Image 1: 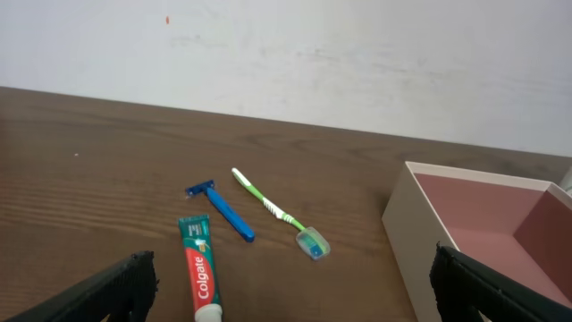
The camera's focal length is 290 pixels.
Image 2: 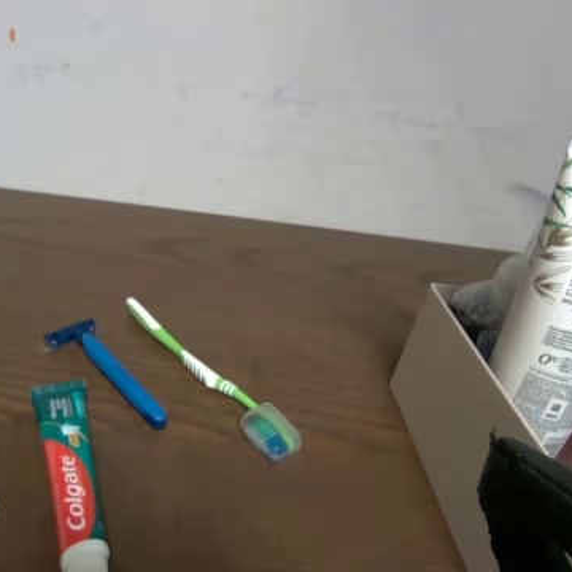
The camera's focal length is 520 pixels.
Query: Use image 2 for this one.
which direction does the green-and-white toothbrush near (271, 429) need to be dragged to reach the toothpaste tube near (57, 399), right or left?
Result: Left
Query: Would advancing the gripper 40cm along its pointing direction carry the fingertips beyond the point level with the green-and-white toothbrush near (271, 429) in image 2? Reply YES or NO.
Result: YES
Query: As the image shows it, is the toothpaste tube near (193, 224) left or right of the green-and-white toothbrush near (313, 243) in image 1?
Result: Left
